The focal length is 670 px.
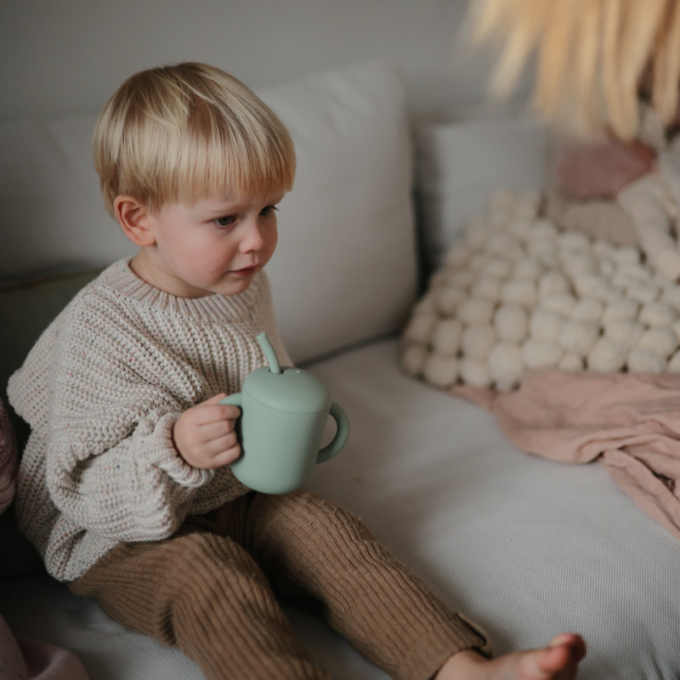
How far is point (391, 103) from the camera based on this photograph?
1.33 metres

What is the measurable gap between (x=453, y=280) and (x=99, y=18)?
2.62 feet

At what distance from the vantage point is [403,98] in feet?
4.47

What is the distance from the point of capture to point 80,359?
0.78m

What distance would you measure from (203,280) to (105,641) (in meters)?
0.43

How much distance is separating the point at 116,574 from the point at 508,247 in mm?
949

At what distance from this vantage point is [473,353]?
4.09ft

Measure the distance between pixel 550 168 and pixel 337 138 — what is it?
504 mm

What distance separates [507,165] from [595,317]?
17.2 inches

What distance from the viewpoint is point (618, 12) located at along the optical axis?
0.31 m

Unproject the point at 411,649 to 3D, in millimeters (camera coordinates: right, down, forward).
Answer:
(73, 316, 686)

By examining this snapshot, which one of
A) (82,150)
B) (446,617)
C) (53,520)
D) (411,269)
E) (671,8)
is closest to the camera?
(671,8)

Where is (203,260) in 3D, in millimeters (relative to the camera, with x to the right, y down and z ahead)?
(-156, -91, 768)

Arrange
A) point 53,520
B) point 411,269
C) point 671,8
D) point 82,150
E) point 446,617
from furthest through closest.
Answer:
point 411,269
point 82,150
point 53,520
point 446,617
point 671,8

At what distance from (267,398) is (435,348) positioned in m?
0.68

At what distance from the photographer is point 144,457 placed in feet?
2.38

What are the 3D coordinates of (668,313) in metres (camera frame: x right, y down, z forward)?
(0.55, -0.04, 1.13)

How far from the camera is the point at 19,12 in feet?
3.53

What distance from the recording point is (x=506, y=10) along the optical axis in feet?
1.01

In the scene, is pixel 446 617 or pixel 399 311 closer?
pixel 446 617

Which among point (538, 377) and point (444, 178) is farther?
point (444, 178)

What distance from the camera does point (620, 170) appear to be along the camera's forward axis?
1.34 meters

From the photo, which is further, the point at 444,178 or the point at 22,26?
the point at 444,178
